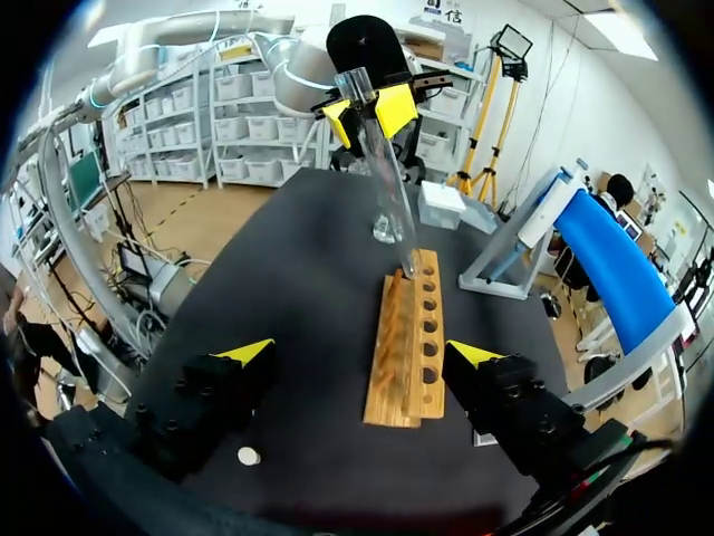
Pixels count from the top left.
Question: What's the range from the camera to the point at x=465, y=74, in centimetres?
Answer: 118.4 cm.

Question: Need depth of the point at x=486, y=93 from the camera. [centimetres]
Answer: 117.6 cm.

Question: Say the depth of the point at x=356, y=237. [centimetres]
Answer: 49.4 cm.

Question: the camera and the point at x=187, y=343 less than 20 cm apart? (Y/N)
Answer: N.

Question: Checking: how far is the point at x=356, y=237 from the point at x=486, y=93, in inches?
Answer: 63.1 in.

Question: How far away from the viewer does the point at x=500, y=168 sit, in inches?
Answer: 80.1 in.

